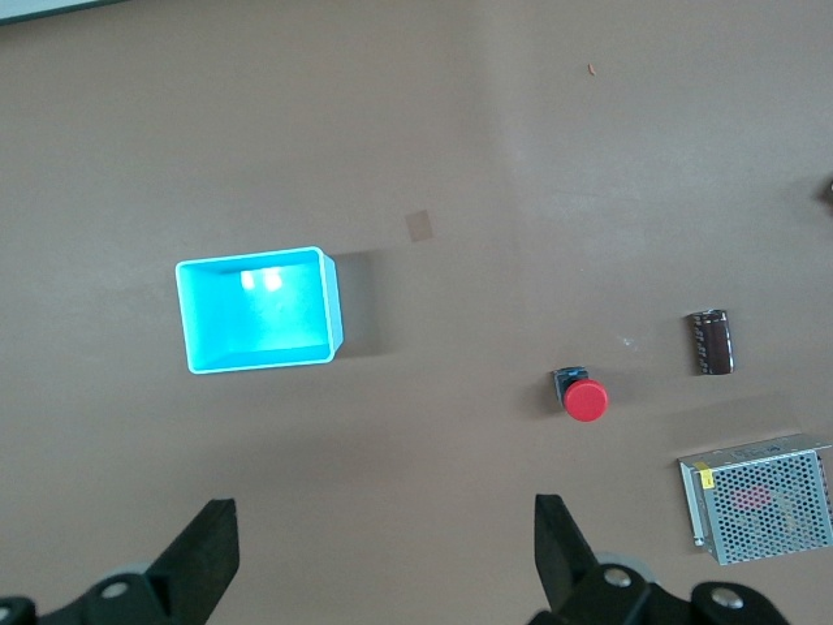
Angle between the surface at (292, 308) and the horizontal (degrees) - 0 degrees
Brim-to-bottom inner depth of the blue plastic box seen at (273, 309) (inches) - 3 inches
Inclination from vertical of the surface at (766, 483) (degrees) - 88 degrees
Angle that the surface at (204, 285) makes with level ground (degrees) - 83 degrees
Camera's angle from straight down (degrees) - 6 degrees
